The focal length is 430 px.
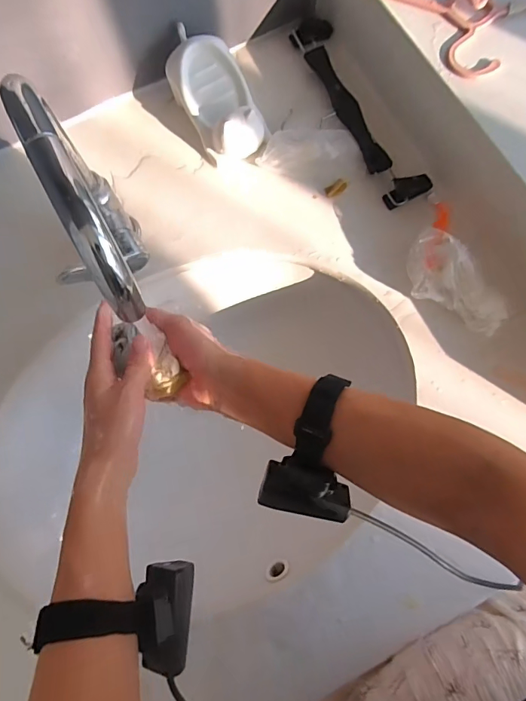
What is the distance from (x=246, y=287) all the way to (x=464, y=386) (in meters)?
0.278

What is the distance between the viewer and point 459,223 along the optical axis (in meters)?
0.519

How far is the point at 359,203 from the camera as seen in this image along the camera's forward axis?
51.7 cm

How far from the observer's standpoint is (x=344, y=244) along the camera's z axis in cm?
50.6

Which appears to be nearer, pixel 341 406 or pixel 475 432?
pixel 475 432

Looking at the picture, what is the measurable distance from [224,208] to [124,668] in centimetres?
45.5

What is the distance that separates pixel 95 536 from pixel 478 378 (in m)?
0.393

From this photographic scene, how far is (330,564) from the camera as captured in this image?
0.432m

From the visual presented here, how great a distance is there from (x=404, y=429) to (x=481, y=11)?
46.9 centimetres

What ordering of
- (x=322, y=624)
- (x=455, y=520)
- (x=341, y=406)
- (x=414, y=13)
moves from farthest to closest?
(x=414, y=13), (x=322, y=624), (x=341, y=406), (x=455, y=520)

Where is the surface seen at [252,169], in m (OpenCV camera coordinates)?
(-0.012, -0.220, 0.523)

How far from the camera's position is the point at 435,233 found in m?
0.459

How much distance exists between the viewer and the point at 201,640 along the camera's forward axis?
42.9cm

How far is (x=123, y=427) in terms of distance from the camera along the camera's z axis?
0.335 metres

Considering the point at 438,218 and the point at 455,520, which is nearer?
the point at 455,520

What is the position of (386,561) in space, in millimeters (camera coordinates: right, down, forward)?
(119, 204, 417)

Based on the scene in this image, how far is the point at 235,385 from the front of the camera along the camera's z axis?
1.161 feet

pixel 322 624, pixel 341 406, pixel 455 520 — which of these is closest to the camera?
pixel 455 520

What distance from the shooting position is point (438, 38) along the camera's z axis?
0.459 meters

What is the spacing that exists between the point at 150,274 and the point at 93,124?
211mm

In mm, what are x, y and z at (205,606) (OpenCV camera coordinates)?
(-60, 264, 446)

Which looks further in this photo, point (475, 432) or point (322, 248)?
point (322, 248)

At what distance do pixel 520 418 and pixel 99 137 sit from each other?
588mm
